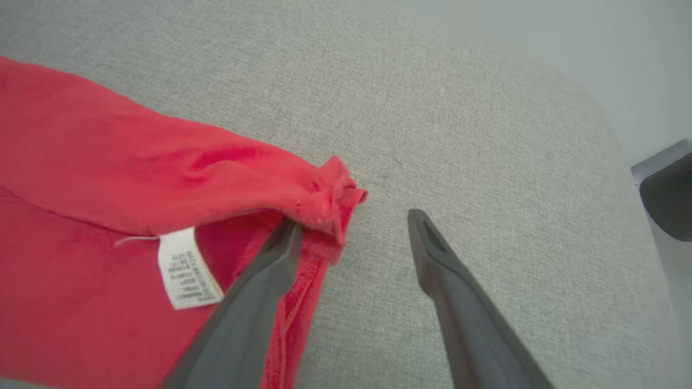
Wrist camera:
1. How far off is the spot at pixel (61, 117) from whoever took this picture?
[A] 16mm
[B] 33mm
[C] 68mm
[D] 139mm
[D]
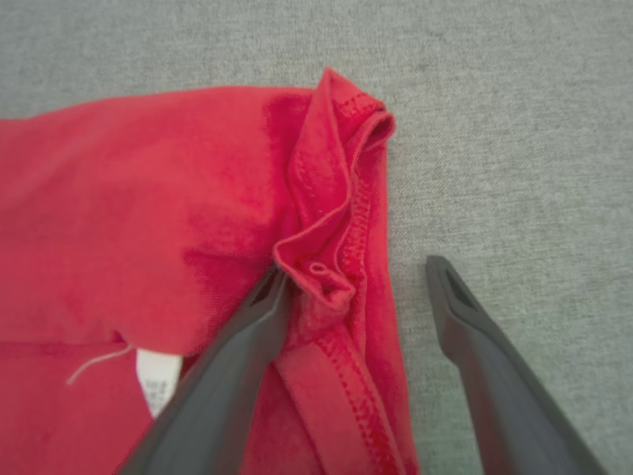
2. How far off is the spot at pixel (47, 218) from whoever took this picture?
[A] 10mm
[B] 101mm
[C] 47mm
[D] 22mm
[B]
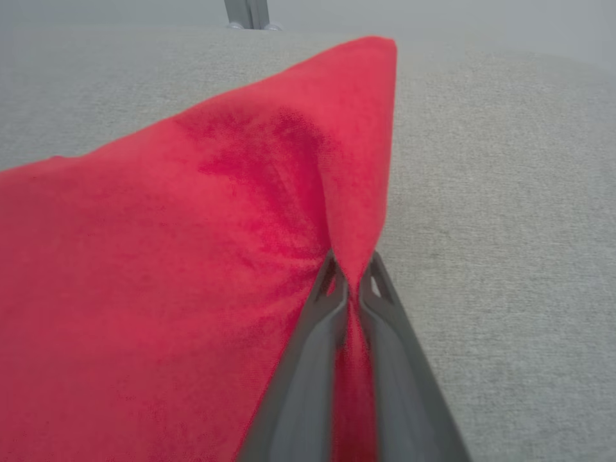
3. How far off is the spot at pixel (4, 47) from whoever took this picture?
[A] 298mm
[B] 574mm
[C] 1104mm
[A]
